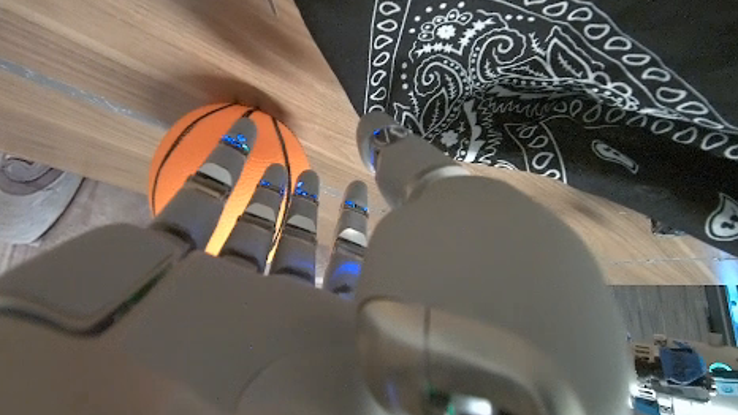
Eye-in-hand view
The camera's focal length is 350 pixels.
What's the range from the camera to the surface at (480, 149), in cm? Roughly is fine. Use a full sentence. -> The surface at (480, 149) appears at a camera distance of 21 centimetres.
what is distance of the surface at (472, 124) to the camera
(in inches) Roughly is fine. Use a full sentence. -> Seen from the camera, the surface at (472, 124) lies at a depth of 8 inches.
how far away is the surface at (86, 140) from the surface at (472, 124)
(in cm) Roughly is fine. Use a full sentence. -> The real-world distance between the surface at (472, 124) and the surface at (86, 140) is approximately 39 centimetres.
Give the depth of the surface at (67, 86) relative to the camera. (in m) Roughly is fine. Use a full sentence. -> In this image, the depth of the surface at (67, 86) is roughly 0.26 metres.
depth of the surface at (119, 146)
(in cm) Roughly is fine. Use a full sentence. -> In this image, the depth of the surface at (119, 146) is roughly 36 centimetres.
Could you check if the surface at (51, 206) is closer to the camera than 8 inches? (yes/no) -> No.
